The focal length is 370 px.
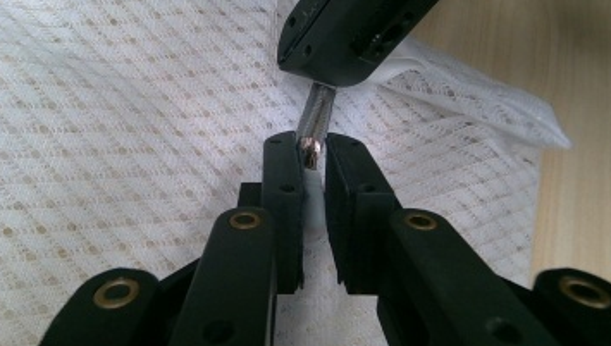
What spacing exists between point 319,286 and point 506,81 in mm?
113

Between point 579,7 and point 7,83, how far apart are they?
232 millimetres

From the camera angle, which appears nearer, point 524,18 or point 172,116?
point 172,116

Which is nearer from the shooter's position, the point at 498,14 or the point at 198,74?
the point at 198,74

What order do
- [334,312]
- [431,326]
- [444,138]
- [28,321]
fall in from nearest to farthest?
[431,326], [28,321], [334,312], [444,138]

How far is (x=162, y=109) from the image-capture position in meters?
0.11

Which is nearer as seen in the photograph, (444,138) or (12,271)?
(12,271)

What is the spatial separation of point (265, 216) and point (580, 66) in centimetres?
17.3

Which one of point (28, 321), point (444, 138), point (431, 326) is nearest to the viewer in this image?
point (431, 326)

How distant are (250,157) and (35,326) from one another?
0.223 ft

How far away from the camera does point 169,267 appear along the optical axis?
97 millimetres

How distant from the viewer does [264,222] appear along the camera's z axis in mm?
61

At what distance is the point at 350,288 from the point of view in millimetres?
71

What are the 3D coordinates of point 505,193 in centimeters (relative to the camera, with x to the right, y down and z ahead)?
(6.8, 0.7, 13.1)

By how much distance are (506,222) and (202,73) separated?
0.11 metres

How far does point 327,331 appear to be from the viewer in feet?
0.34

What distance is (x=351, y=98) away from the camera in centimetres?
12.6

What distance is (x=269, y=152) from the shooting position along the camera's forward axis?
3.33 inches

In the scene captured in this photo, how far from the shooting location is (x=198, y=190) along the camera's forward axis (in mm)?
105

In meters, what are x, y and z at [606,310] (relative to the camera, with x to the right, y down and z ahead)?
(0.039, 0.018, 0.051)

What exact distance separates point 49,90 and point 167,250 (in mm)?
56

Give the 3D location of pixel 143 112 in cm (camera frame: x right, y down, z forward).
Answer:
(-4.8, -1.8, 10.7)

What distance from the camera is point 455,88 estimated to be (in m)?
0.14
